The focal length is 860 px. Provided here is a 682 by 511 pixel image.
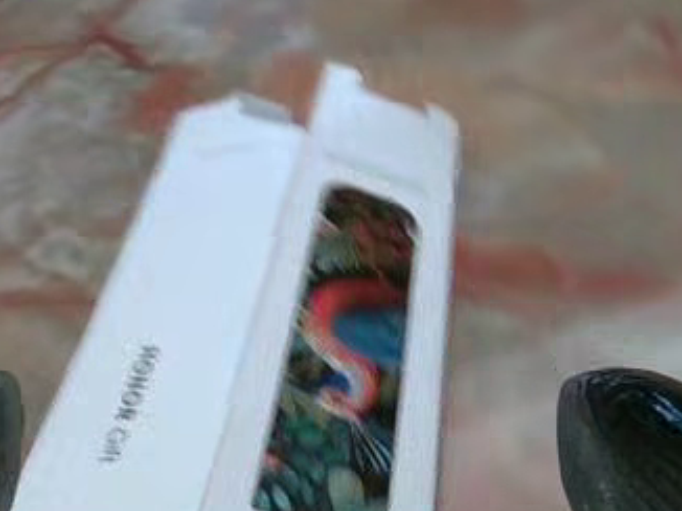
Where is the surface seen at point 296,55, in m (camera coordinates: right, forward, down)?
(-0.023, 0.432, -0.098)

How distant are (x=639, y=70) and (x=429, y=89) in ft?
0.263

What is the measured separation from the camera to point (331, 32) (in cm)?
44.0

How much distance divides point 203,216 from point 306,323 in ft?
0.199

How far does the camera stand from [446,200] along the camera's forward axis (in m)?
0.305

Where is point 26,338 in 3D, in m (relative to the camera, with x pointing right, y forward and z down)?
(-0.121, 0.315, 0.031)

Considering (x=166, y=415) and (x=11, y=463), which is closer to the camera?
(x=11, y=463)

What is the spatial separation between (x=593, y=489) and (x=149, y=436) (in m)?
0.142

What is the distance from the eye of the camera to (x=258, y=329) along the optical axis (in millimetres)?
240

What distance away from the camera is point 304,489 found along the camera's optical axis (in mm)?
206

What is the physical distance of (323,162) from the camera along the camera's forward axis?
29.6cm

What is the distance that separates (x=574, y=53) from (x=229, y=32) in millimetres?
193

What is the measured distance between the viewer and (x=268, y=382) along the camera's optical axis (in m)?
0.227

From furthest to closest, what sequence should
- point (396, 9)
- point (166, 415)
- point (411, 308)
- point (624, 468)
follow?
point (396, 9) → point (411, 308) → point (166, 415) → point (624, 468)

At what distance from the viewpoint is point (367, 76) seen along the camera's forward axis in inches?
15.64

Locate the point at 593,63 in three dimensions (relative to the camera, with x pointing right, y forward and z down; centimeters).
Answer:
(9.7, 35.8, -7.4)

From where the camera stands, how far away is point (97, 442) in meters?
0.214

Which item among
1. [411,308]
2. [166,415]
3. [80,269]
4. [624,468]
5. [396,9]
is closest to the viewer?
[624,468]

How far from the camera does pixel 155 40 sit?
0.494m

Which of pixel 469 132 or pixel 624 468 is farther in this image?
pixel 469 132

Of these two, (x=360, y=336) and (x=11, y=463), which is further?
(x=360, y=336)

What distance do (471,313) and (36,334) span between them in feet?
0.538

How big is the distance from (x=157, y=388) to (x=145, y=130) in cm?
21.8
